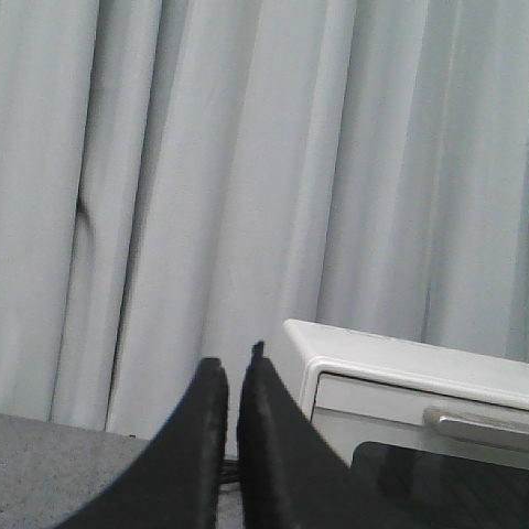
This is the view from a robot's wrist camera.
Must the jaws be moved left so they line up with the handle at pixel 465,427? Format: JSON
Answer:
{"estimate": false}
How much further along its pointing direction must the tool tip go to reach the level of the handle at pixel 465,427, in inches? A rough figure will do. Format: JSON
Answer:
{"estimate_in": 7}
